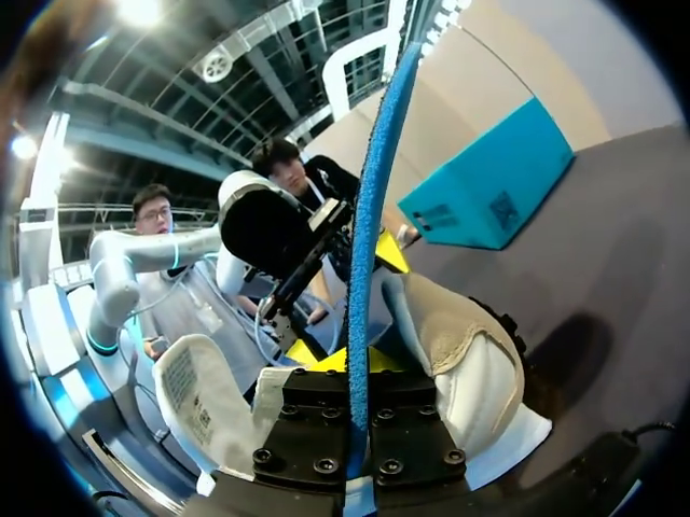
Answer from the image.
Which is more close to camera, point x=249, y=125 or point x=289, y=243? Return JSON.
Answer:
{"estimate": "point x=289, y=243"}
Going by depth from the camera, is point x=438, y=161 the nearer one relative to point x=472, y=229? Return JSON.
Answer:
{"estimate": false}
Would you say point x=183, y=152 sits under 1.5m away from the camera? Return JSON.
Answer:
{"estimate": false}
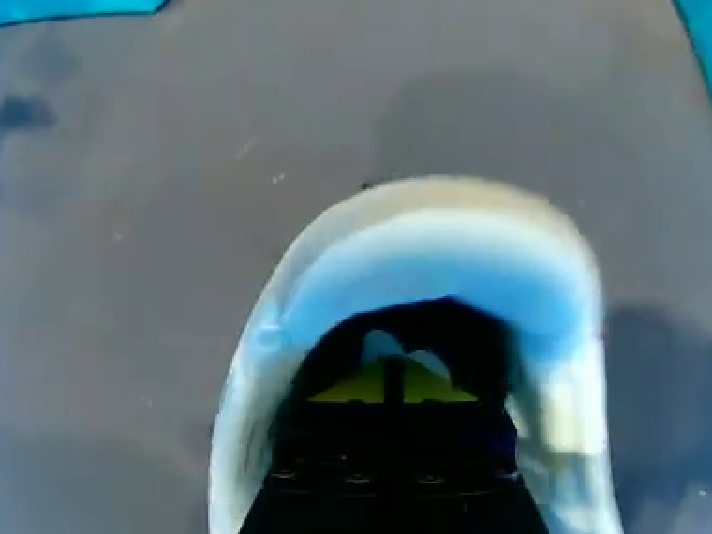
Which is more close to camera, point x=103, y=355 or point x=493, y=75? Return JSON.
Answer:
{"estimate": "point x=103, y=355"}
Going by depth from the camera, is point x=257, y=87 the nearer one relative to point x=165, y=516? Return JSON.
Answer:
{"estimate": false}
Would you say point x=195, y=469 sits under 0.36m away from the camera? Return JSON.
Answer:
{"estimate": true}
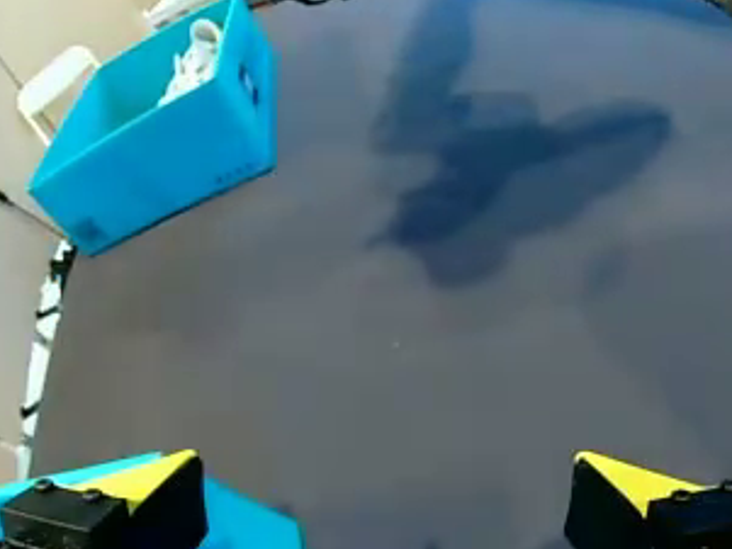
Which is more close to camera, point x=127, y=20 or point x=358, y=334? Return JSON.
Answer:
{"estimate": "point x=358, y=334"}
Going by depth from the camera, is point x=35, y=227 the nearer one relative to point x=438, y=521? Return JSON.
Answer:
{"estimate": false}
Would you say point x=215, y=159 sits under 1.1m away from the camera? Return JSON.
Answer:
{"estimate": true}
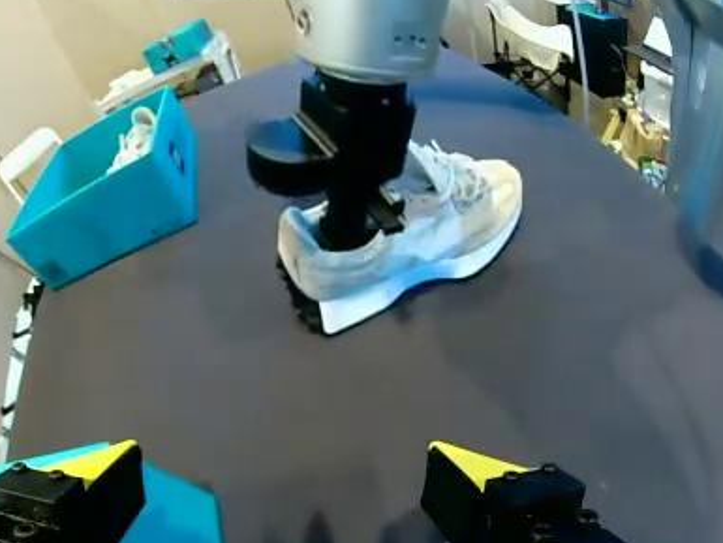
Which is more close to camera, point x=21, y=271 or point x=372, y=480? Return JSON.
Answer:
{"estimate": "point x=372, y=480"}
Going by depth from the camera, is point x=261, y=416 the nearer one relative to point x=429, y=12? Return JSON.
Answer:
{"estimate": false}
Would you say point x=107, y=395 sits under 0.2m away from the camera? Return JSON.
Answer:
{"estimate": false}
